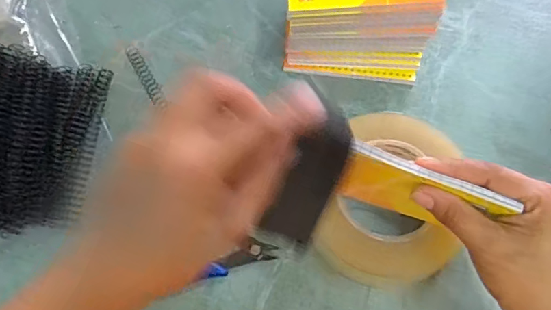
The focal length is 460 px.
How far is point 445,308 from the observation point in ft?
1.196

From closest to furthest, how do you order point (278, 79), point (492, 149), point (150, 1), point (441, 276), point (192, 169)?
point (192, 169) → point (441, 276) → point (492, 149) → point (278, 79) → point (150, 1)

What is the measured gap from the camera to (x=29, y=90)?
430 mm

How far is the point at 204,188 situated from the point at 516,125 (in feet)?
1.086

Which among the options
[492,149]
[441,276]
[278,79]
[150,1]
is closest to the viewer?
[441,276]

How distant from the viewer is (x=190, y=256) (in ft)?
0.770

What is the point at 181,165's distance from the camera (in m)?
0.213

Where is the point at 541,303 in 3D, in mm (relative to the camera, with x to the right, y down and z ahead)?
(149, 82, 258)

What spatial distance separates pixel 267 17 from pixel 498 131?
0.265m

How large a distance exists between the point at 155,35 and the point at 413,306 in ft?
1.182

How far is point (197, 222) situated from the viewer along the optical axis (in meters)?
0.223

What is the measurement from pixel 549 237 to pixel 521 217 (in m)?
0.018

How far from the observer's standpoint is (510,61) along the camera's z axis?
1.481 feet

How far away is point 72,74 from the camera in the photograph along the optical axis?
0.464m

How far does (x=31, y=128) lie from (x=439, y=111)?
0.369m

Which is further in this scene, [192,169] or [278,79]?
[278,79]

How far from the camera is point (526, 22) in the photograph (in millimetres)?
468

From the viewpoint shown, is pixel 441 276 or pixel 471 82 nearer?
pixel 441 276

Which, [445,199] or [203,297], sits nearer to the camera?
[445,199]

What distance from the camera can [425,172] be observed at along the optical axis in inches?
10.84

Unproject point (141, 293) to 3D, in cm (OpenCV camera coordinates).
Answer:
(-6.3, 6.5, 23.3)

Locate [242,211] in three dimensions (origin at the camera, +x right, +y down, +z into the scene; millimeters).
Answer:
(-16, 28, 239)

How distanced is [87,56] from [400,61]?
1.047 feet
